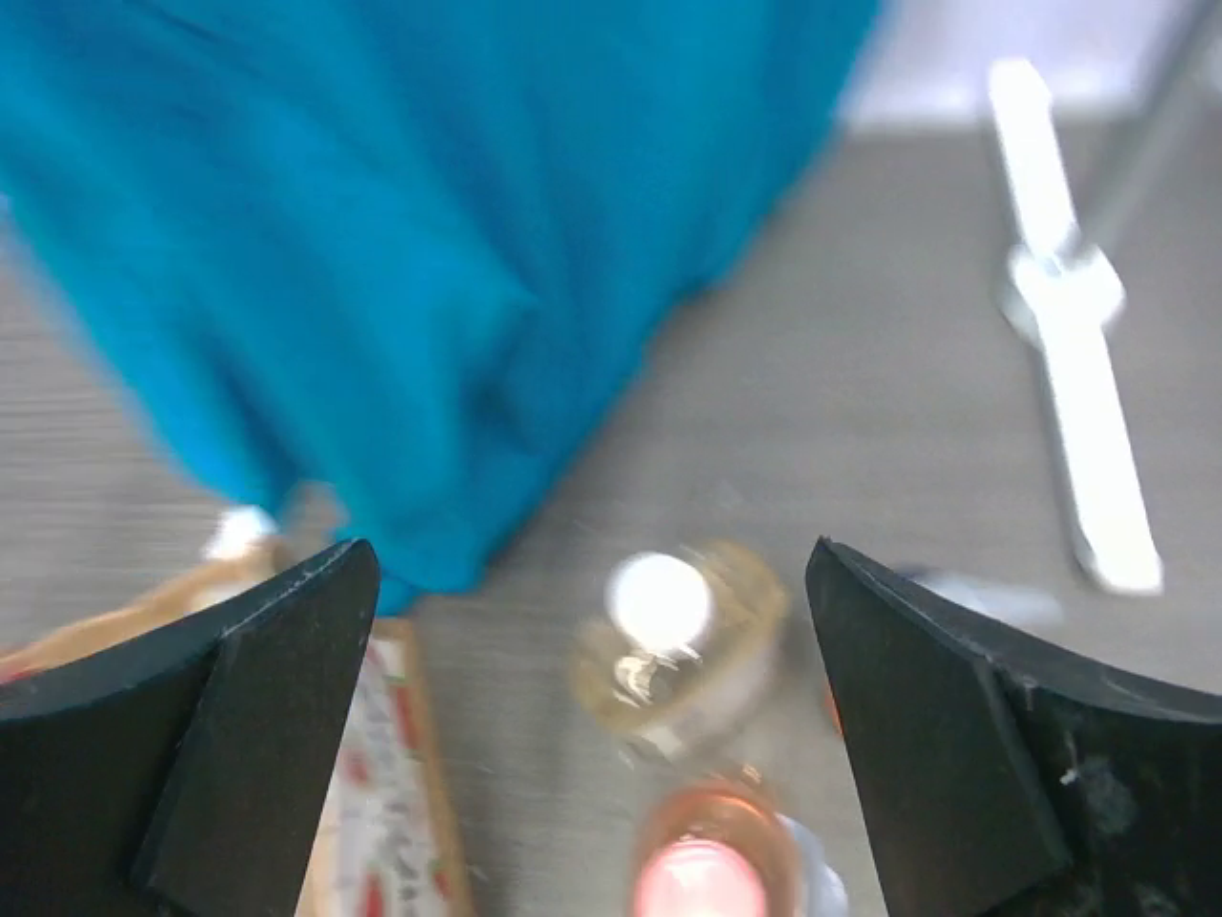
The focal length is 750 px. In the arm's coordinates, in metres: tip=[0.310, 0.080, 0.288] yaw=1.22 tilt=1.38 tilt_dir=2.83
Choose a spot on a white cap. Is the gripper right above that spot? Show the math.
White cap: at (669, 619)
Going straight down, the gripper lands at: (674, 700)
Gap right in the picture ~ 0.003 m
Gap up in the picture ~ 0.017 m
Picture right, in the arm's axes = (cos(yaw), sin(yaw)) = (cos(1.22), sin(1.22)) = (0.344, 0.939)
Picture up, in the arm's axes = (-sin(yaw), cos(yaw)) = (-0.939, 0.344)
Move = gap right * picture right + gap up * picture up = 0.003 * (0.344, 0.939) + 0.017 * (-0.939, 0.344) = (-0.015, 0.009) m
New position = tip + move = (0.310, 0.080) + (-0.015, 0.009) = (0.295, 0.089) m
Distance to move = sqrt((-0.015)**2 + 0.009**2) = 0.017 m
Lined up (within 0.02 m)? 0.017 < 0.02, so yes
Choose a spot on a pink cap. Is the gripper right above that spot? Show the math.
Pink cap: at (705, 870)
Going straight down, the gripper lands at: (674, 700)
Gap right in the picture ~ 0.013 m
Gap up in the picture ~ -0.055 m
Picture right, in the arm's axes = (cos(yaw), sin(yaw)) = (cos(1.22), sin(1.22)) = (0.344, 0.939)
Picture up, in the arm's axes = (-sin(yaw), cos(yaw)) = (-0.939, 0.344)
Move = gap right * picture right + gap up * picture up = 0.013 * (0.344, 0.939) + (-0.055) * (-0.939, 0.344) = (0.056, -0.007) m
New position = tip + move = (0.310, 0.080) + (0.056, -0.007) = (0.366, 0.073) m
Distance to move = sqrt(0.056**2 + (-0.007)**2) = 0.056 m
Lined up (within 0.02 m)? 0.056 >= 0.02, so no
